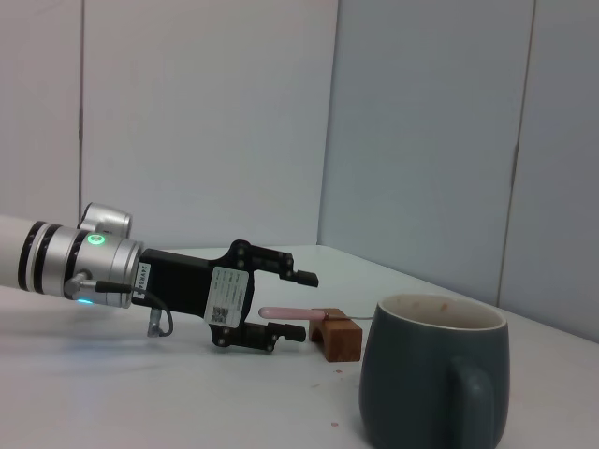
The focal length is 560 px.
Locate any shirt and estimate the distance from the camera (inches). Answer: Not found.
